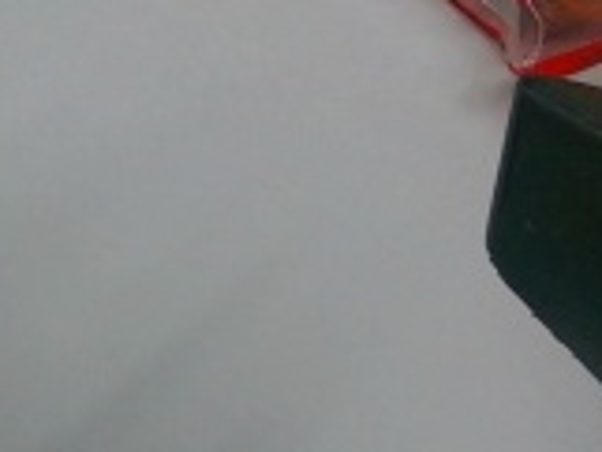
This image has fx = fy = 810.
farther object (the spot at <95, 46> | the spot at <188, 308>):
the spot at <95, 46>
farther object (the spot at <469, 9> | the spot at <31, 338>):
the spot at <469, 9>
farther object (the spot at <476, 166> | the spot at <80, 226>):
the spot at <476, 166>
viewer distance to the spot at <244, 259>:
22.5 cm
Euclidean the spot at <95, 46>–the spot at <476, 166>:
12.6 cm
